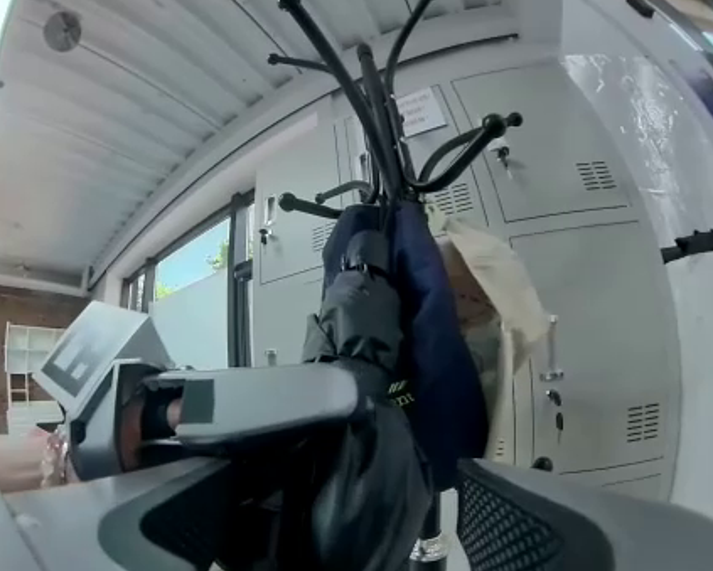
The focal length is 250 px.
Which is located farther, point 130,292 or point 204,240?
point 130,292

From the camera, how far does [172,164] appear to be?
5.869 feet

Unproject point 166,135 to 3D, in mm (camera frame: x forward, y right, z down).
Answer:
(1520, -1357, -1173)

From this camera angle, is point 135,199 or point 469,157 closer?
point 469,157

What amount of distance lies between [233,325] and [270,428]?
1709mm

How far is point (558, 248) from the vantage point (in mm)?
380

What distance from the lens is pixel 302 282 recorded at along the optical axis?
1.909ft

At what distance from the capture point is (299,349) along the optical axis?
54.3 cm

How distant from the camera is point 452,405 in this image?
0.16 meters

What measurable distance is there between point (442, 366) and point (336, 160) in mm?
603

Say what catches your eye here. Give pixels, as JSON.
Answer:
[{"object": "folded black umbrella", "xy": [344, 469]}]

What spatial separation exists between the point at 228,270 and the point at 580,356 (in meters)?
1.89

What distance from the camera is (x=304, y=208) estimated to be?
0.933 feet

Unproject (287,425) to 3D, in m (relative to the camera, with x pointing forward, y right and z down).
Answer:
(0.078, -0.024, 0.049)

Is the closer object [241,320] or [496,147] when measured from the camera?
[496,147]

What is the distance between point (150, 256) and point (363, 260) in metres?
3.32

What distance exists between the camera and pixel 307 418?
81mm

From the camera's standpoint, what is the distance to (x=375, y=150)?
10.89 inches
